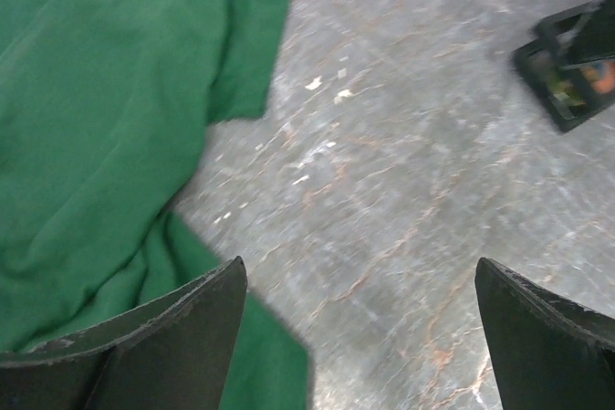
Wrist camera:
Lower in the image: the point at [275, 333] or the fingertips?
the point at [275, 333]
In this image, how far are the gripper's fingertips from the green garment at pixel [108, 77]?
approximately 10.0 inches
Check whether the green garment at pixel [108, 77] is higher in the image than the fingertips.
yes
